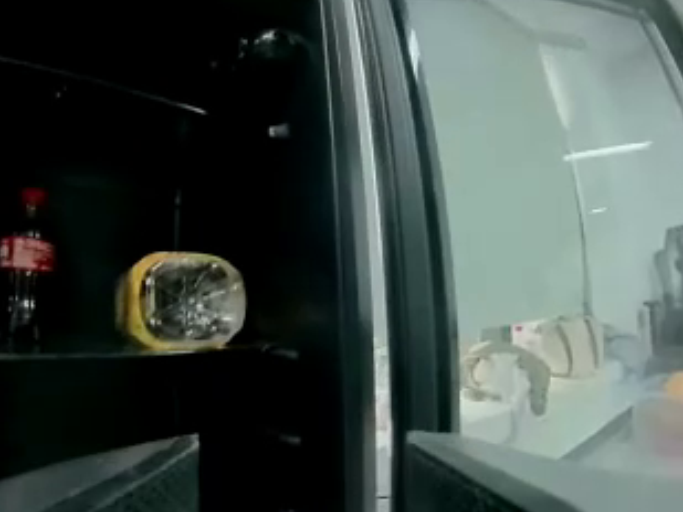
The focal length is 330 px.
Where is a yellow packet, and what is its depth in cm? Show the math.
Position in the image: (184, 303)
Edge pixels: (181, 252), (181, 352)
Apparent size = 352 - 252 = 100 px
Physical size ≈ 8.8 cm
Depth = focal length × physical size / apparent size = 330 × 8.8 / 100 = 29.0 cm
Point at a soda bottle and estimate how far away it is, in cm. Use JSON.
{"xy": [20, 270], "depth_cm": 27.1}
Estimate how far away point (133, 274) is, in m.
0.269
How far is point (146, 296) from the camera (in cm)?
26.8
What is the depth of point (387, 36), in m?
0.233
